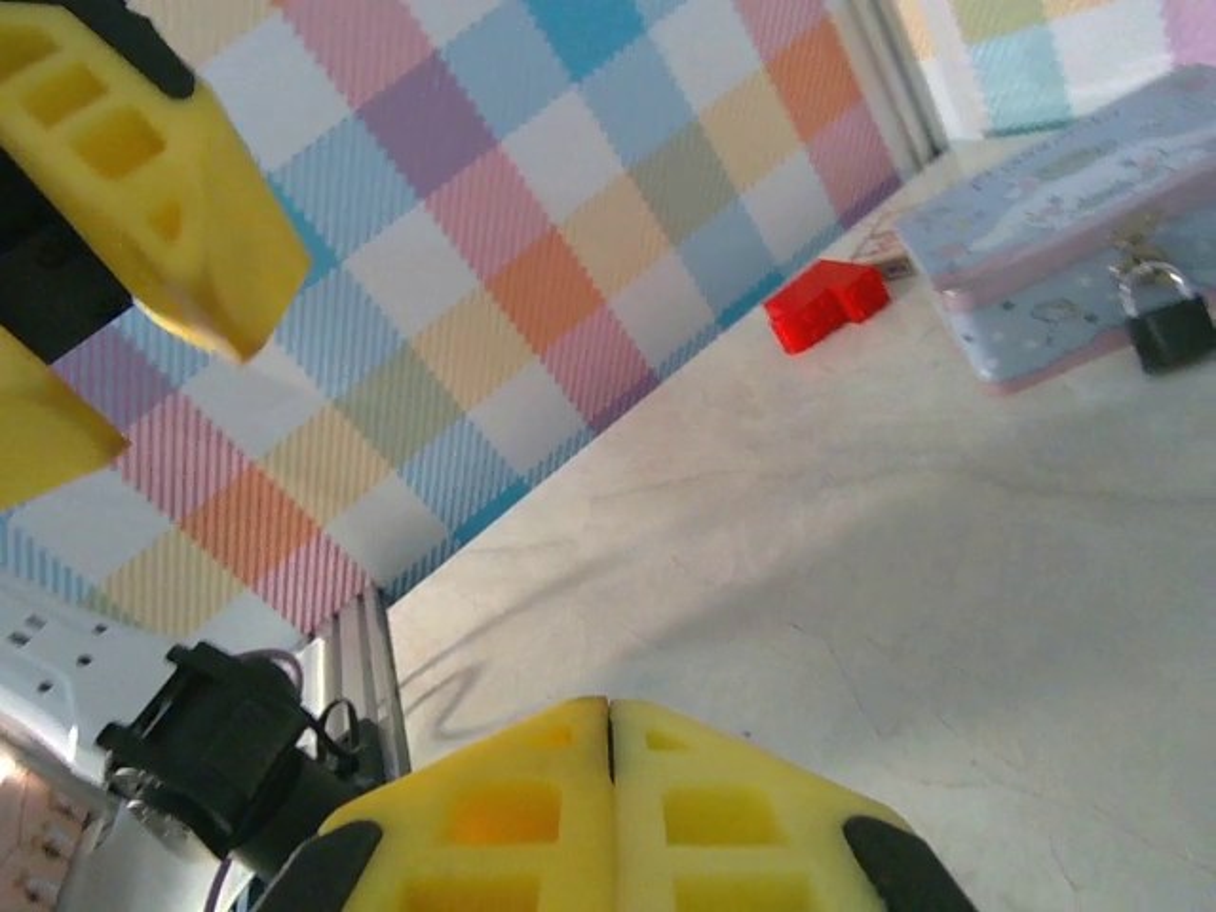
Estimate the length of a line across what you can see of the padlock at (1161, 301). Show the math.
Physical size ≈ 5.3 cm
Edge pixels: (1145, 261), (1186, 364)
Apparent size = √((1186 - 1145)² + (364 - 261)²) = 111 px
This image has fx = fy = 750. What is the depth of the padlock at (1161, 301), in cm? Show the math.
Distance = focal length · physical size / apparent size = 750 · 5.3 / 111 = 35.8 cm
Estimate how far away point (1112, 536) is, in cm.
31.0
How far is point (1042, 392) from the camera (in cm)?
40.0
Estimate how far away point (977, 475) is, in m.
0.38
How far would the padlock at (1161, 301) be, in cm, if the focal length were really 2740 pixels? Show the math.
Distance = focal length · physical size / apparent size = 2740 · 5.3 / 111 = 130.8 cm
